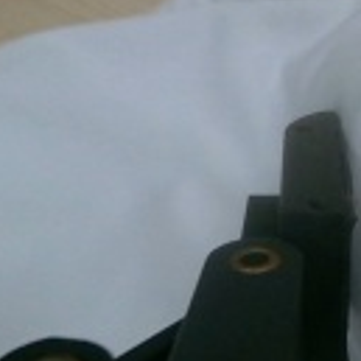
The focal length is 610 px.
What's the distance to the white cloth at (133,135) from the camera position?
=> Approx. 14.9 centimetres.
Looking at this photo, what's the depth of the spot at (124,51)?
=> Approx. 16.5 centimetres.
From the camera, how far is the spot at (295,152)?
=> Approx. 9.0 centimetres.
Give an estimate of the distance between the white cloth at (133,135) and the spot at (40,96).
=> Approx. 3.1 centimetres.
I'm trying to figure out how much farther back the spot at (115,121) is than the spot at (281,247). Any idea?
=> Approx. 8.0 centimetres.
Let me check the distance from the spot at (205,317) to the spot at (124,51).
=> Approx. 11.3 centimetres.
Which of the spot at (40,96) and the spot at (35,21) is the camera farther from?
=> The spot at (35,21).
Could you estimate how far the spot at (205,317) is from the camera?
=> Approx. 6.3 centimetres.
